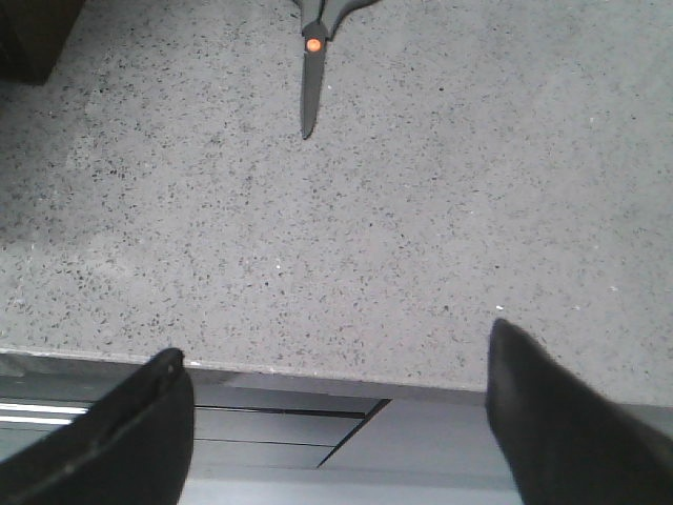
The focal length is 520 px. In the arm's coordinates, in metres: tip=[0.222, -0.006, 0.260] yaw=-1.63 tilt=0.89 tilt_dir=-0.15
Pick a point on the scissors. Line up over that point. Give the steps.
Scissors: pixel (317, 32)
Going straight down, the gripper lands at: (312, 469)
Gap right in the picture: about 0.001 m
Gap up in the picture: about 0.294 m
Picture right, in the arm's axes = (cos(yaw), sin(yaw)) = (cos(-1.63), sin(-1.63)) = (-0.059, -0.998)
Picture up, in the arm's axes = (-sin(yaw), cos(yaw)) = (0.998, -0.059)
Move = gap right * picture right + gap up * picture up = 0.001 * (-0.059, -0.998) + 0.294 * (0.998, -0.059) = (0.293, -0.018) m
New position = tip + move = (0.222, -0.006) + (0.293, -0.018) = (0.515, -0.024) m
Length of the move = sqrt(0.293^2 + (-0.018)^2) = 0.294 m
Lined up before moving (within 0.02 m)? 0.294 >= 0.02, so no
